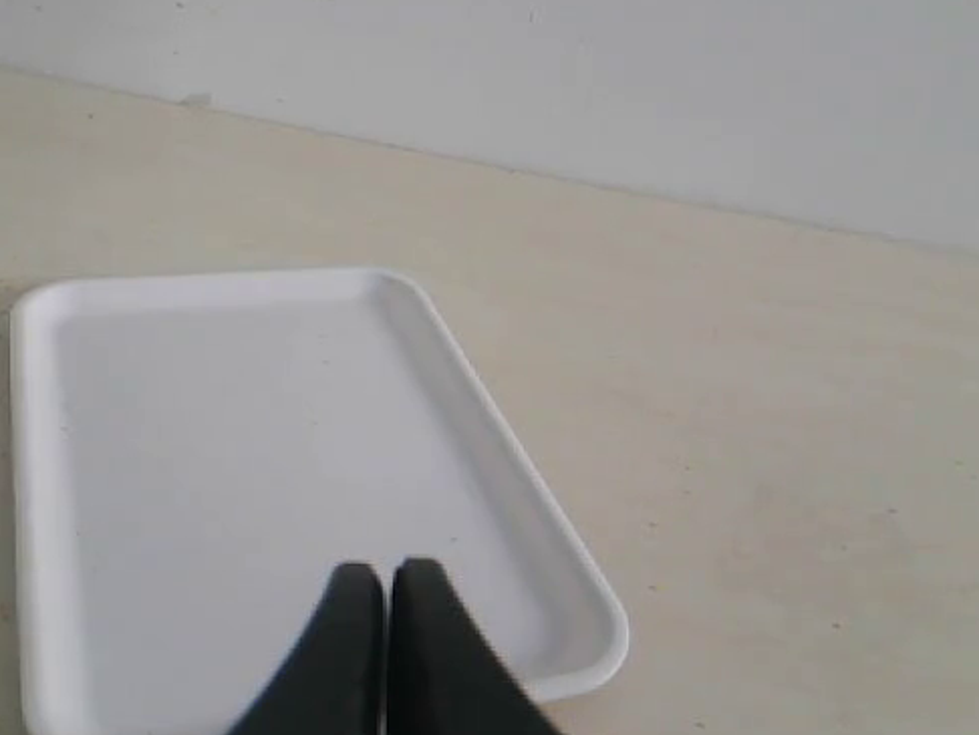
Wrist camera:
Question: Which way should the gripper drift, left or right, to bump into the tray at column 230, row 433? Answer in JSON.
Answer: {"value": "left"}

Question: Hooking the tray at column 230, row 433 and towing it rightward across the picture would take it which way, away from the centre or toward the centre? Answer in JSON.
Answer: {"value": "toward the centre"}

